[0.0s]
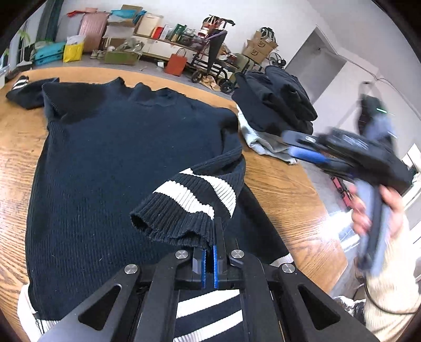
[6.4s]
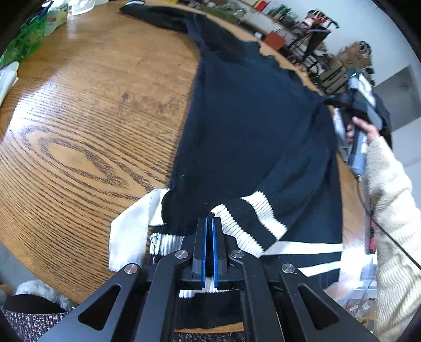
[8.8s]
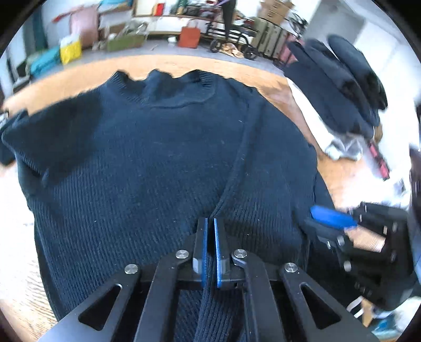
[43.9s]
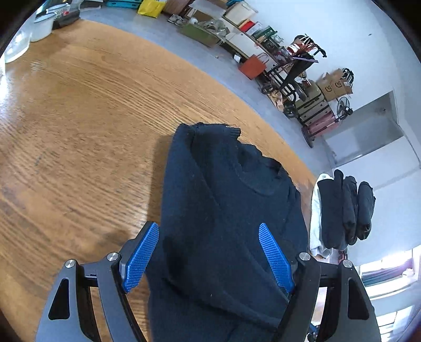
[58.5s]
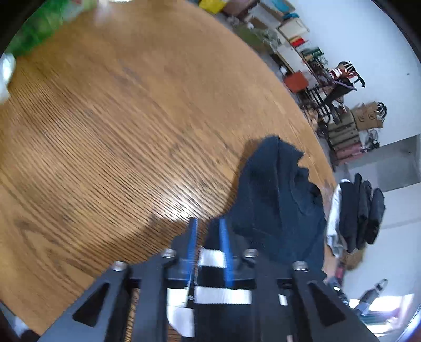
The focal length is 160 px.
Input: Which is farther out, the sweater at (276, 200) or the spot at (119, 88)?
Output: The sweater at (276, 200).
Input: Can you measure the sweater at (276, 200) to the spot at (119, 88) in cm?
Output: 23 centimeters.
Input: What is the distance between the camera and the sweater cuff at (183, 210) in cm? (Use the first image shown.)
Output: 12 centimeters.
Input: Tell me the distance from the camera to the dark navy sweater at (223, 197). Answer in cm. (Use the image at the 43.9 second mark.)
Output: 22 centimeters.
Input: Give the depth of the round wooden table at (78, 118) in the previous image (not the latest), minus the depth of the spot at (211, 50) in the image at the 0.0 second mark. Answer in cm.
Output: -137 centimeters.
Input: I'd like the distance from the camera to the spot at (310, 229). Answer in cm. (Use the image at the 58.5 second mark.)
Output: 28 centimeters.
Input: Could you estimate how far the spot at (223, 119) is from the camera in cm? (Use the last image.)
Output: 20 centimeters.
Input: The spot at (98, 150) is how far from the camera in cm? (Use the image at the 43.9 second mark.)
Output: 14 centimeters.
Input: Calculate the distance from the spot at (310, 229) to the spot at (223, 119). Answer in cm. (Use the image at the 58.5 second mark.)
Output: 28 centimeters.
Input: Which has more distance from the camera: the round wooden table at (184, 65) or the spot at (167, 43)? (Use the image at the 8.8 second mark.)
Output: The spot at (167, 43).
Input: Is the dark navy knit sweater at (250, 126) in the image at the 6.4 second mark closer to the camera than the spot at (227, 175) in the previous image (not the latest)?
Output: Yes.
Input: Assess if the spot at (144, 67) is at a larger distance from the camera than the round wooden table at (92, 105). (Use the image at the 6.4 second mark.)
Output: Yes.
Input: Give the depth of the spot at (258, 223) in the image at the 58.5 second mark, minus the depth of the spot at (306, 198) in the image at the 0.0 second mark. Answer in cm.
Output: -18 centimeters.
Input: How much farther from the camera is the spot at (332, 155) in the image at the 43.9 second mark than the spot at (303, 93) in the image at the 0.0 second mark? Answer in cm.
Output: 291 centimeters.
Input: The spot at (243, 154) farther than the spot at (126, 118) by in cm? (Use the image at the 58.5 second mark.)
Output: 8 centimeters.
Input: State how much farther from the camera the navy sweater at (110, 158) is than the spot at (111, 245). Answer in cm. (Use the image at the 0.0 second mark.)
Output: 6 centimeters.
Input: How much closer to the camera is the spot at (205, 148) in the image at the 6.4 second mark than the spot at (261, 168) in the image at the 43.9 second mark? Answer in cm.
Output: 14 centimeters.
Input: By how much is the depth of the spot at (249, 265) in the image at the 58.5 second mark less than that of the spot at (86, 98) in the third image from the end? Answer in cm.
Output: 8 centimeters.
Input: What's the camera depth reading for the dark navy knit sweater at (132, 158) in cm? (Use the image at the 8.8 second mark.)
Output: 14 centimeters.
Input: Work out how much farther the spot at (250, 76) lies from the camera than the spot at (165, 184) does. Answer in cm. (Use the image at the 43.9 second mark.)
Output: 139 centimeters.
